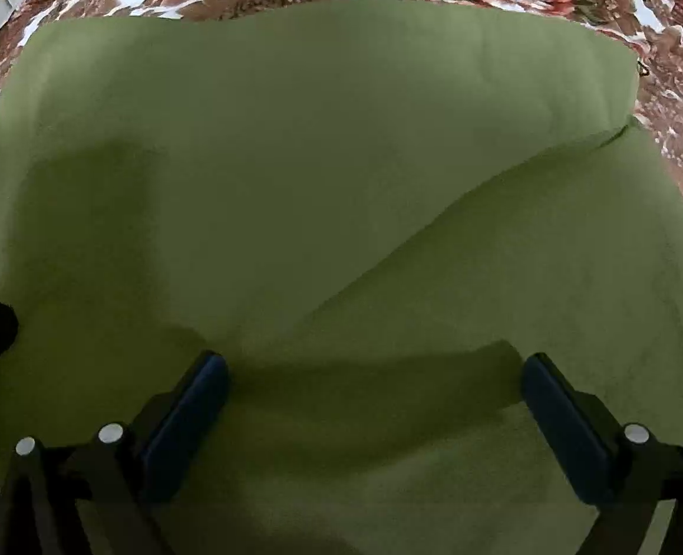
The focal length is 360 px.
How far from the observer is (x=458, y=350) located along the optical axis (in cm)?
13.7

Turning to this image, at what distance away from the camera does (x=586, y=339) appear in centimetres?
13.7

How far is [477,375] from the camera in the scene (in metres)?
0.133

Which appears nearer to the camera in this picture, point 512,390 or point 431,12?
point 512,390

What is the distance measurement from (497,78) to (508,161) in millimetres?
66

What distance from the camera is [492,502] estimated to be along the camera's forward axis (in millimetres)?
112

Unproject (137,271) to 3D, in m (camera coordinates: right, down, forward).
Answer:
(-0.096, -0.002, 0.151)

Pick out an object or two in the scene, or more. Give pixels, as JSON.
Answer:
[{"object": "green cloth", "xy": [318, 158]}]

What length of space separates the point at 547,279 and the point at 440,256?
53 millimetres

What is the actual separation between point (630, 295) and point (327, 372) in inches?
6.06

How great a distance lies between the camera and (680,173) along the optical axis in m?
0.204

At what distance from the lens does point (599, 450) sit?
0.063m

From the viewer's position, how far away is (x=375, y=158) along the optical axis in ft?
0.575

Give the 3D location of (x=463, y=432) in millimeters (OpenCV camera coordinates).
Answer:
(45, 60, 124)

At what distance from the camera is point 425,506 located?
0.113 m

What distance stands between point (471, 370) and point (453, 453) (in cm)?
3.4

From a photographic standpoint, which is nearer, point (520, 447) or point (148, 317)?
point (520, 447)

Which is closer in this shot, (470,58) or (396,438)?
(396,438)
